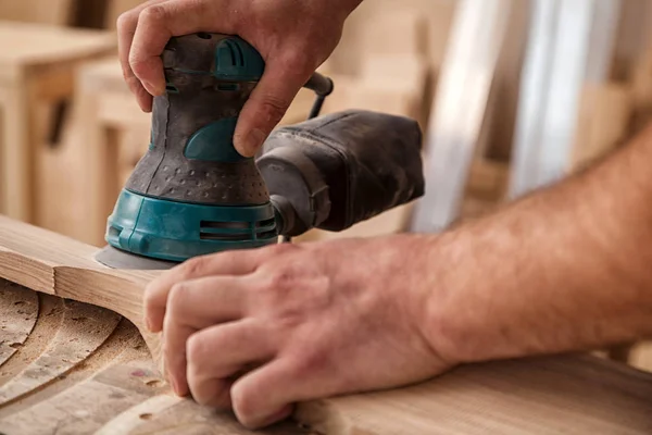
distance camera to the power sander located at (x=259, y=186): 92.8 centimeters
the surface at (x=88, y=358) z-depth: 85.7 centimeters
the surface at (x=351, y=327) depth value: 77.5 centimeters
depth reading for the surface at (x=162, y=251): 90.6 centimeters
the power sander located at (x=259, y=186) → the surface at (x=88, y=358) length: 17.0 centimeters
